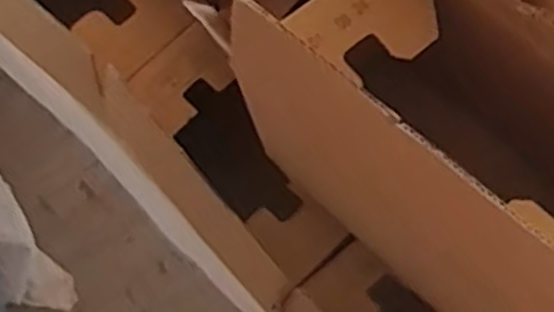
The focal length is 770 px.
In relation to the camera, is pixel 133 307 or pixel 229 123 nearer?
pixel 229 123

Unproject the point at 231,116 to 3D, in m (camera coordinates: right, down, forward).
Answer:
(-0.039, -0.035, 0.675)

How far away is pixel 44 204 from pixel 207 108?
102.7 centimetres

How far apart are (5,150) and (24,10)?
1.075m

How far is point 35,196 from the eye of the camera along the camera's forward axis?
5.309 feet

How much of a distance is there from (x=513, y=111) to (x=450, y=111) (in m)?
0.041

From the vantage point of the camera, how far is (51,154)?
163.7 centimetres

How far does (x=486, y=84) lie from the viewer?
48.5 cm

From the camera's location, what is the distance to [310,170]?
515 millimetres

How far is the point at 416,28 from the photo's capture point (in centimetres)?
44.0

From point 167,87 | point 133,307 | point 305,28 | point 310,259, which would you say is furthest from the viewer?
point 133,307

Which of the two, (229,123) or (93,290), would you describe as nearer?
(229,123)

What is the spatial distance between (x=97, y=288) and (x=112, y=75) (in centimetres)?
99.7

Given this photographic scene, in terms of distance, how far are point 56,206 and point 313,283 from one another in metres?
1.091

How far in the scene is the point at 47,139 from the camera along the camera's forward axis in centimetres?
165.6

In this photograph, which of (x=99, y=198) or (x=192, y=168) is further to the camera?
(x=99, y=198)

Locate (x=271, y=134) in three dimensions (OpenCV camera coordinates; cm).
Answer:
(-0.3, -1.5, 50.5)

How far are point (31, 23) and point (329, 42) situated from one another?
0.315 meters

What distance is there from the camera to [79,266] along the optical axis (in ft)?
5.117

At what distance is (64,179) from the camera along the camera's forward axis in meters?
1.615

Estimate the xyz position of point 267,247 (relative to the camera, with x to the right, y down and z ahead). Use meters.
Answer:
(-0.007, 0.074, 0.634)

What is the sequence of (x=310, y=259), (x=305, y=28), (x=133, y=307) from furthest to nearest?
(x=133, y=307) → (x=310, y=259) → (x=305, y=28)

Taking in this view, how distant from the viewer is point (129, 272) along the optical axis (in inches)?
60.90
